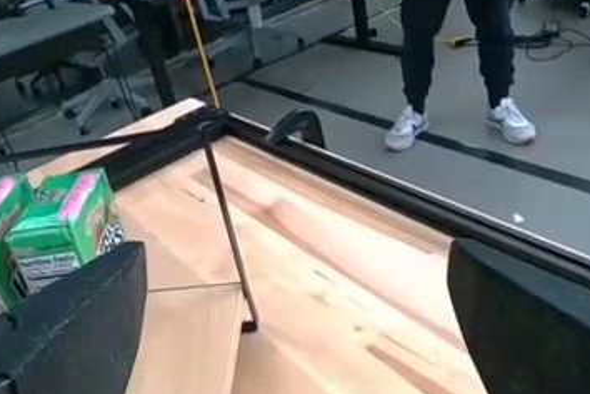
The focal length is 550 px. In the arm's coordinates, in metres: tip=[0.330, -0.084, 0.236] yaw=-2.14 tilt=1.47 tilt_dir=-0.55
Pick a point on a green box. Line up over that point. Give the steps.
Green box: at (65, 232)
Spot straight below the gripper: below the image
Gap right in the image ~ -0.139 m
Gap up in the image ~ 0.172 m
Image right, in the arm's axes = (cos(yaw), sin(yaw)) = (cos(-2.14), sin(-2.14)) = (-0.539, -0.842)
Image up, in the arm's axes = (-sin(yaw), cos(yaw)) = (0.842, -0.539)
Move = gap right * image right + gap up * image up = -0.139 * (-0.539, -0.842) + 0.172 * (0.842, -0.539) = (0.220, 0.024) m
New position = tip + move = (0.330, -0.084) + (0.220, 0.024) = (0.550, -0.060) m
Distance to move = sqrt(0.220**2 + 0.024**2) = 0.221 m
Lined up before moving (within 0.02 m)? 0.221 >= 0.02, so no
